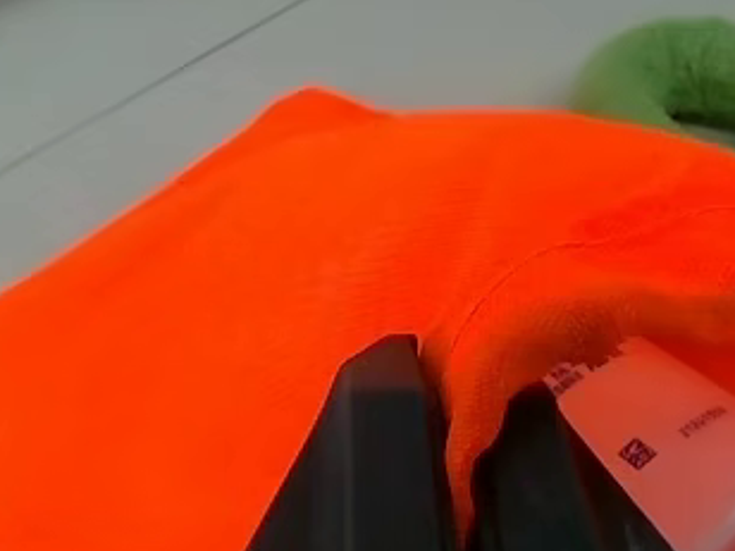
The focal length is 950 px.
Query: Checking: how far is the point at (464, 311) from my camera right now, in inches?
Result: 3.1
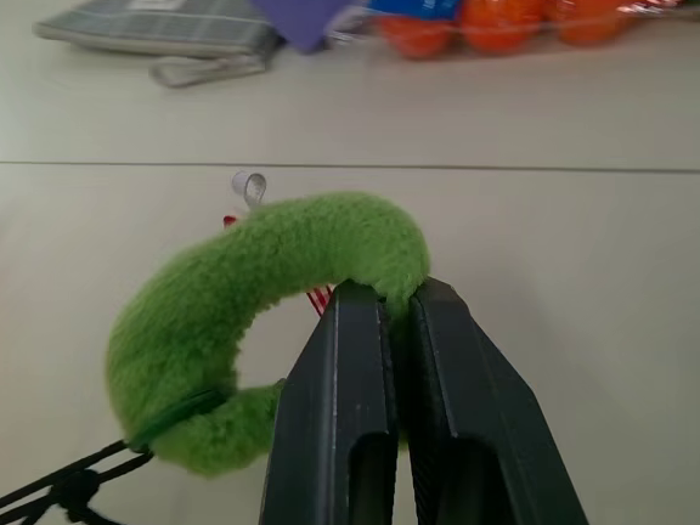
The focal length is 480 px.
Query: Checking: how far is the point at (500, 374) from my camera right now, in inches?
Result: 2.6
